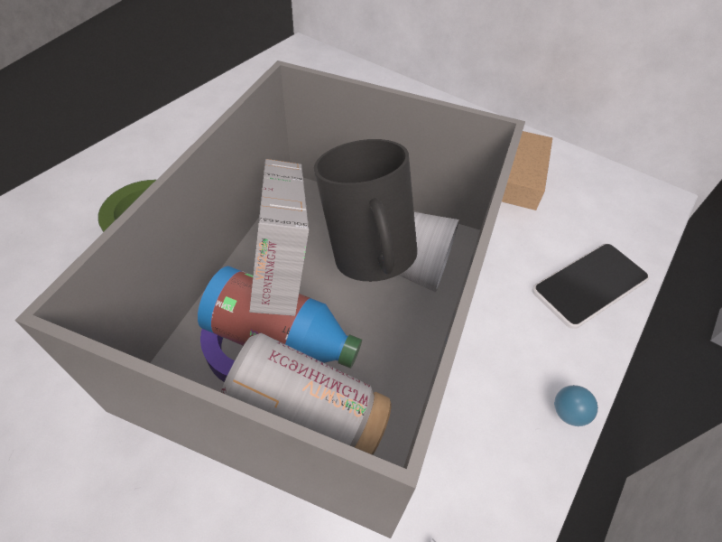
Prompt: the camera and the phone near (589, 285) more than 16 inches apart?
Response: yes

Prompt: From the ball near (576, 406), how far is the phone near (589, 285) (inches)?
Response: ~7.3 inches

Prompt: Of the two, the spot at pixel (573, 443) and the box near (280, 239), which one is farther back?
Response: the spot at pixel (573, 443)

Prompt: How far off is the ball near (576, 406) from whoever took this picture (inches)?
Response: ~17.9 inches

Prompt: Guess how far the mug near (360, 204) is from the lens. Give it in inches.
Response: ~16.2 inches

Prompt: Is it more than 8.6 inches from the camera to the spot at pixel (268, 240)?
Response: yes

